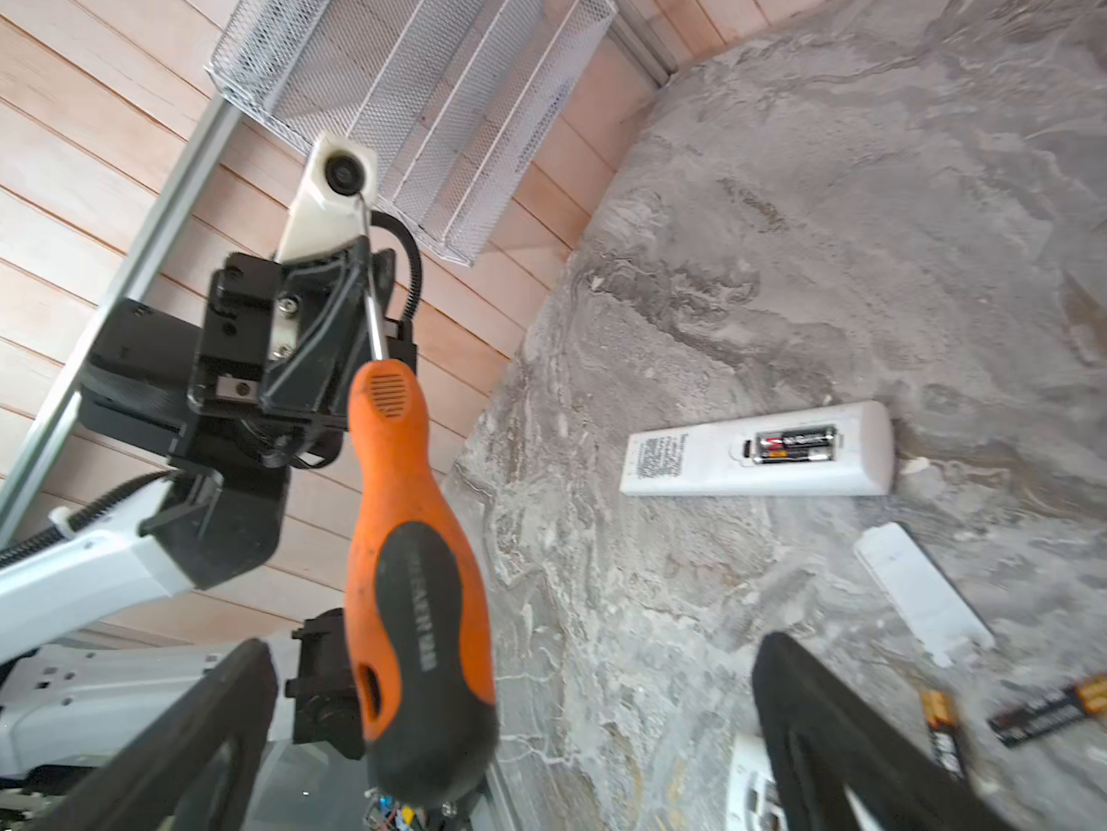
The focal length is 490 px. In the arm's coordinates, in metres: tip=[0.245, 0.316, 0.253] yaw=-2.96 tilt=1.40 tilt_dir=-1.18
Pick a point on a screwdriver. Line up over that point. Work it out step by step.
Screwdriver: pixel (417, 604)
Where the gripper would land: (951, 809)
Gap right in the image ≈ -0.009 m
Gap up in the image ≈ 0.010 m
Image right, in the arm's axes = (cos(yaw), sin(yaw)) = (cos(-2.96), sin(-2.96)) = (-0.984, -0.181)
Image up, in the arm's axes = (-sin(yaw), cos(yaw)) = (0.181, -0.984)
Move = gap right × image right + gap up × image up = -0.009 × (-0.984, -0.181) + 0.010 × (0.181, -0.984) = (0.011, -0.008) m
Target = tip + move = (0.245, 0.316) + (0.011, -0.008) = (0.256, 0.308) m
Distance to move = √(0.011² + (-0.008)²) = 0.014 m
Lined up already (within 0.02 m)? 0.014 < 0.02, so yes
